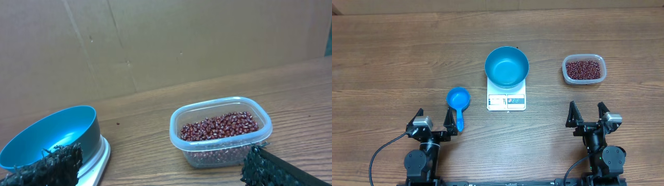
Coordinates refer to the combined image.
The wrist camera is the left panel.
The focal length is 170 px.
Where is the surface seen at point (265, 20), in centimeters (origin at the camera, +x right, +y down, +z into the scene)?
(30.7, -22.5, 52.4)

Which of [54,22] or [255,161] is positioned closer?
[255,161]

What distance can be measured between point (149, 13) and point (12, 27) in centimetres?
46.8

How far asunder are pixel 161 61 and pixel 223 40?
21.4 cm

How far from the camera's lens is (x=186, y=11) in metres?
0.522

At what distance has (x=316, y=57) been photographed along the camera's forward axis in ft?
1.859

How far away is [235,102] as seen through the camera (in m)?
0.329

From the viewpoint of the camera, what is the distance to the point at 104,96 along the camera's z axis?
66.2 centimetres

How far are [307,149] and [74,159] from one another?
34.0cm

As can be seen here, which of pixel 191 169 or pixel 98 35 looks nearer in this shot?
pixel 191 169

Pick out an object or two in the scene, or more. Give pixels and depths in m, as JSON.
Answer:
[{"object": "bowl", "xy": [48, 137], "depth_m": 0.370}]

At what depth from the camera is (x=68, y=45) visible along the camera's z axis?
58.3cm

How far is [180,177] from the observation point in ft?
0.942

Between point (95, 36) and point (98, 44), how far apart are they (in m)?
0.028

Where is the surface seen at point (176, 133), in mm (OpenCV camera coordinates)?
(18, 69, 292)

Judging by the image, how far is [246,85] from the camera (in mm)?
511

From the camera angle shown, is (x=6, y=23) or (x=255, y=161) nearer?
(x=255, y=161)

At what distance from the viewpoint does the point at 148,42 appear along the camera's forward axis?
56.8 centimetres
